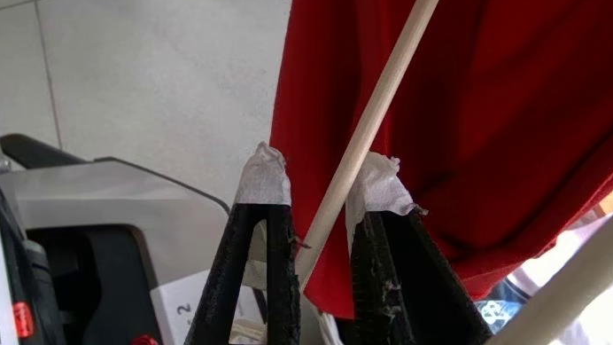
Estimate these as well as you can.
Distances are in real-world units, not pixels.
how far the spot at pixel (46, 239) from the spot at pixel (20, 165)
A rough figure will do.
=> 112 millimetres.
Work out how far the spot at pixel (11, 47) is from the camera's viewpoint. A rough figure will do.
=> 980 millimetres.
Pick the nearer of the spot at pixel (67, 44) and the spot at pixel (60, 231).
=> The spot at pixel (60, 231).
